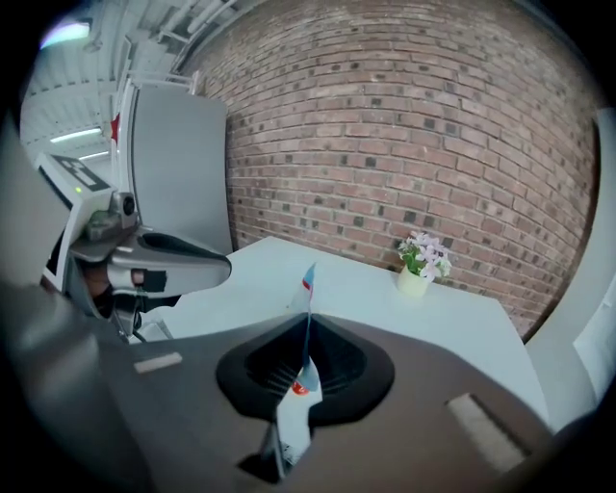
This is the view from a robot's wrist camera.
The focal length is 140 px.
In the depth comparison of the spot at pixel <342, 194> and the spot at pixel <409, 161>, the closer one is the spot at pixel <409, 161>.
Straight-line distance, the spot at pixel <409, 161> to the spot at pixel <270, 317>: 25.4 inches.
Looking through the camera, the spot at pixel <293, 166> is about 23.7 inches away.
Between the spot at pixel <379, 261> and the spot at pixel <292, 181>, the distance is 20.6 inches.
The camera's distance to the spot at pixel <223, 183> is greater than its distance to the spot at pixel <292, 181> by 3.9 inches.
